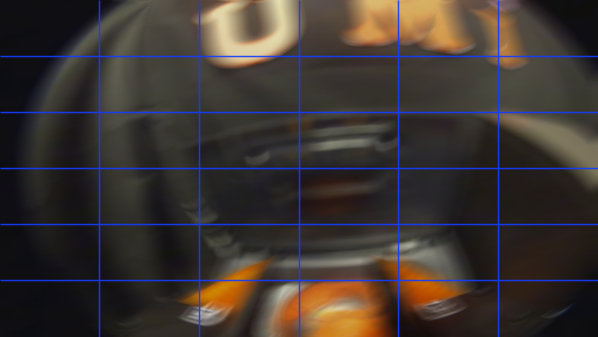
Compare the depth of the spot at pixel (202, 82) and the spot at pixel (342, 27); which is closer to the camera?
The spot at pixel (342, 27) is the nearer one.
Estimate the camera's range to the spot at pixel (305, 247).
Roughly 12.6 inches.
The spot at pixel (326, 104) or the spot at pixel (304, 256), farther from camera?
The spot at pixel (326, 104) is further away.
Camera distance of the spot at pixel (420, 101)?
It's 19.5 inches away.
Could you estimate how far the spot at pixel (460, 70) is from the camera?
Close to 15.9 inches.
